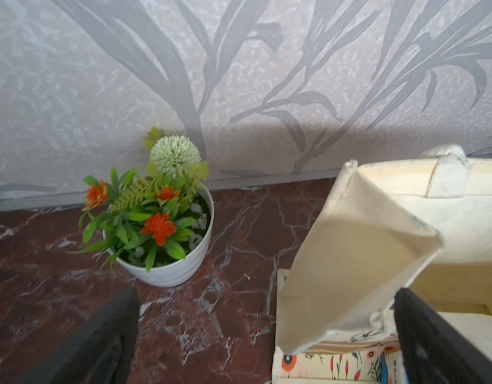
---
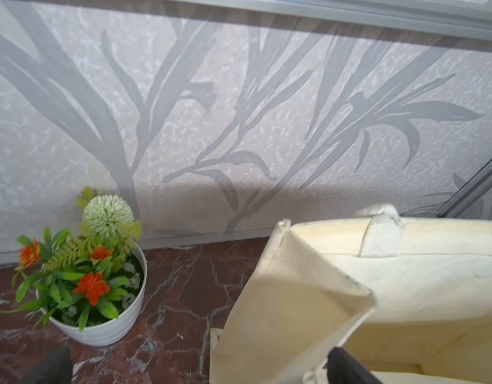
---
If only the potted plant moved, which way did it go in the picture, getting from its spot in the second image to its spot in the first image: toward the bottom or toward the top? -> toward the top
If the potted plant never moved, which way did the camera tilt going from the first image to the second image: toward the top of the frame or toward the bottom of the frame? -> toward the top of the frame
